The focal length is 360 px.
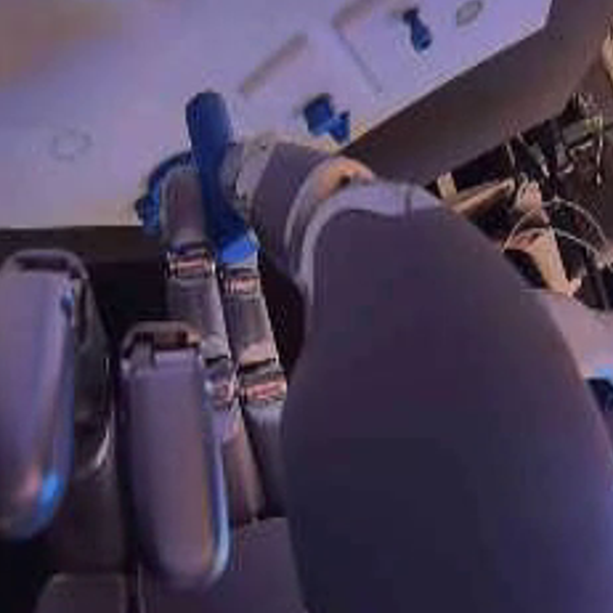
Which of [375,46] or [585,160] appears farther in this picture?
[585,160]

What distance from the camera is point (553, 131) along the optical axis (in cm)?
60.3

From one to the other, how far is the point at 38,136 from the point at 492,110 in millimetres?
485

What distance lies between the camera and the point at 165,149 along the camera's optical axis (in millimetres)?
223

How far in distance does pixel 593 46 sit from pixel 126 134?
1.671 feet

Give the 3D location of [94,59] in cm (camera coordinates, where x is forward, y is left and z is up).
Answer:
(13.0, 9.7, 8.9)

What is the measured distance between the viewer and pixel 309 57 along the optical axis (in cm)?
19.7

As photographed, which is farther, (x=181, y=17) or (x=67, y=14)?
(x=181, y=17)

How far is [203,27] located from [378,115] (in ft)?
0.655

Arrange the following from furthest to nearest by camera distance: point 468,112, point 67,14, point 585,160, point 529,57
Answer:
point 585,160 > point 468,112 > point 529,57 > point 67,14

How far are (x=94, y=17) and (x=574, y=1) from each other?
35.9 cm

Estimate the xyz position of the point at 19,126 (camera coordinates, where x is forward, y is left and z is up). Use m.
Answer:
(0.135, 0.143, 0.071)

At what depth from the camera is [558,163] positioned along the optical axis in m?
0.621

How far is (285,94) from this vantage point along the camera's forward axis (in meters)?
0.221

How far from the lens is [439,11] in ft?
0.612

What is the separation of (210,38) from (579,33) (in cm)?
38.6

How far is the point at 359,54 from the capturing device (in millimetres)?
208

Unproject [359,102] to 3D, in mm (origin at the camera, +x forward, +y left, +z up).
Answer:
(267, -42, 132)

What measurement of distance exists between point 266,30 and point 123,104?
3.24 inches

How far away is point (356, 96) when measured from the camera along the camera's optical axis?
258 millimetres

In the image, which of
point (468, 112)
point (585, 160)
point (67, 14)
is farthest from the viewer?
point (585, 160)

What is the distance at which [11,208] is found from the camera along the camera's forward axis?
0.185 m
